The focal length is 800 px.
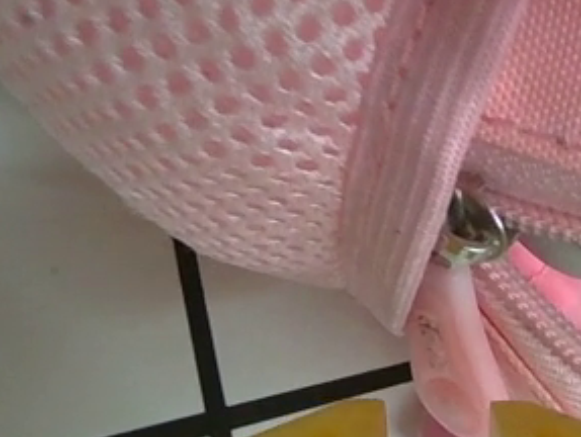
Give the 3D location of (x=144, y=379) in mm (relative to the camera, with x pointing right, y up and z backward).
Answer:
(-23, -26, -142)

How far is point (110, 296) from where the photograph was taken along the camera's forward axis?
0.144 m

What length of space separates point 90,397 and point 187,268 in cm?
2.7

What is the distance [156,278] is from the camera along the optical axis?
0.486 feet

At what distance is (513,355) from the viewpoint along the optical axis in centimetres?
11.2

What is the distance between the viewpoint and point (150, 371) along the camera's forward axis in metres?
0.142

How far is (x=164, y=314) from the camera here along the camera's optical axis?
0.482ft

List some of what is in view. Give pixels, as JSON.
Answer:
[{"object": "metal slider", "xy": [478, 233]}]

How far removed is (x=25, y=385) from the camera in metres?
0.134

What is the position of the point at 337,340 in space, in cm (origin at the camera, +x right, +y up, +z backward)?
(1.0, -2.4, -16.0)

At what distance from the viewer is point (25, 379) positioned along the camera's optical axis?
5.27 inches

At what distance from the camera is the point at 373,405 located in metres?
0.091
